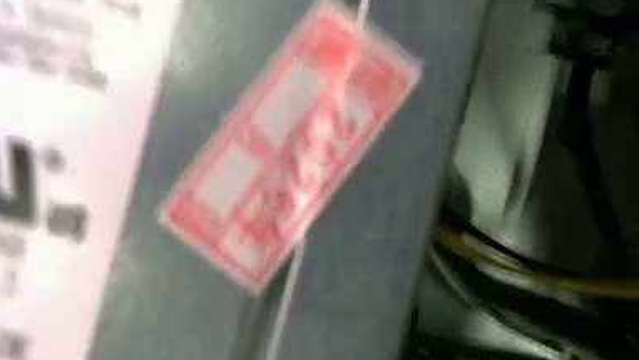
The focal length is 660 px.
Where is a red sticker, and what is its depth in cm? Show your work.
Position in the image: (243, 206)
Edges: (206, 255), (372, 30)
Size in pixels = sqrt((372 - 206)**2 + (255 - 30)**2) = 280 px
Real size ~ 1.5 cm
Depth = focal length * real size / size in pixels = 660 * 1.5 / 280 = 3.5 cm
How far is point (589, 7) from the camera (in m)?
0.191
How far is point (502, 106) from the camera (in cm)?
19.1
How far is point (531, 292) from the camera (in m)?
0.182
